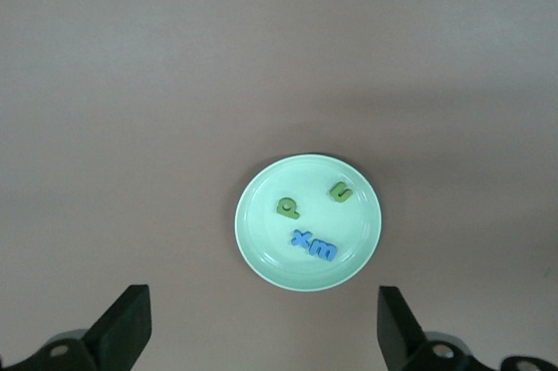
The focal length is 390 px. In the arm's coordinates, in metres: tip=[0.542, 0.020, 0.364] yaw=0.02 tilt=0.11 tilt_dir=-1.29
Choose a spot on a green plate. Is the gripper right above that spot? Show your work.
Green plate: at (308, 215)
Where the gripper would land: (272, 153)
Gap right in the image ≈ 0.048 m
Gap up in the image ≈ -0.090 m
Image right, in the arm's axes = (cos(yaw), sin(yaw)) = (cos(0.02), sin(0.02)) = (1.000, 0.020)
Image up, in the arm's axes = (-sin(yaw), cos(yaw)) = (-0.020, 1.000)
Move = gap right * image right + gap up * image up = 0.048 * (1.000, 0.020) + (-0.090) * (-0.020, 1.000) = (0.050, -0.089) m
Goal = tip + move = (0.542, 0.020) + (0.050, -0.089) = (0.592, -0.069) m
Length of the move = sqrt(0.050^2 + (-0.089)^2) = 0.102 m
Lined up (within 0.02 m)? 0.102 >= 0.02, so no
